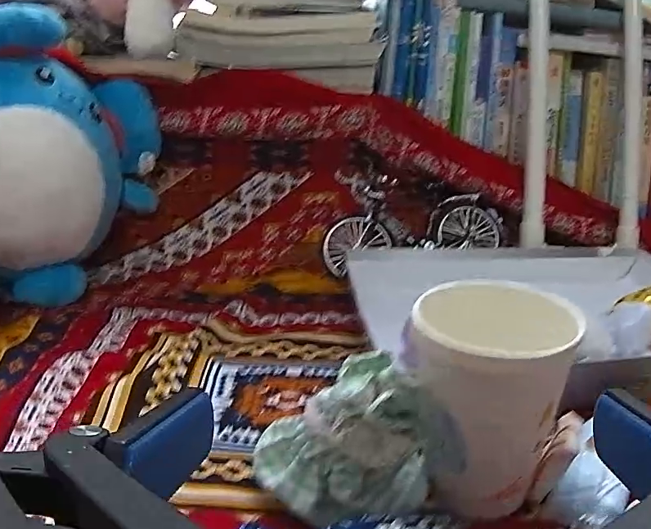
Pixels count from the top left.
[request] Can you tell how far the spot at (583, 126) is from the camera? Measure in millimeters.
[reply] Around 657 mm.
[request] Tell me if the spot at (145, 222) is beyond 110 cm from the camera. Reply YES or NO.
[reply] NO.
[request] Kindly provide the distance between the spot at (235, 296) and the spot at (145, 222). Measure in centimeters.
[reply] Around 14.1 cm.
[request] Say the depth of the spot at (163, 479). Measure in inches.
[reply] Around 4.5 in.
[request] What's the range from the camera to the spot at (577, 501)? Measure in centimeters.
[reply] Around 26.0 cm.
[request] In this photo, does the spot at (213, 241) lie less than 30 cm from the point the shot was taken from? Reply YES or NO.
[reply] NO.
